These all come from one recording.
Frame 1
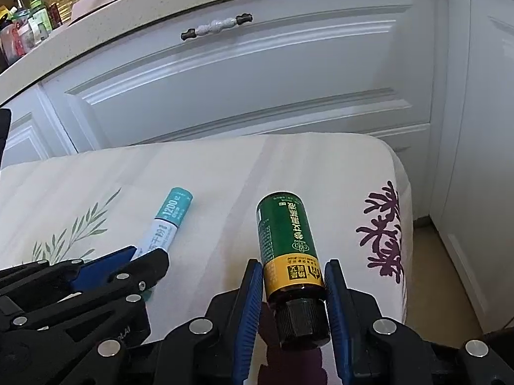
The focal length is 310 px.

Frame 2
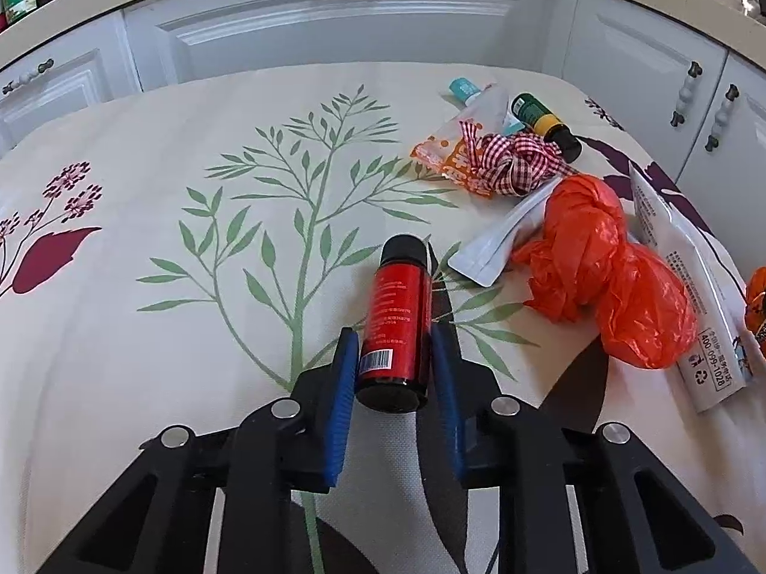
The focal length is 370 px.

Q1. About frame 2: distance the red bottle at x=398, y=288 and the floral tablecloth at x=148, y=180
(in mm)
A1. That's roughly 202 millimeters.

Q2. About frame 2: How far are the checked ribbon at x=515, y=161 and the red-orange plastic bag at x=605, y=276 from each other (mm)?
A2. Estimated: 86 millimeters.

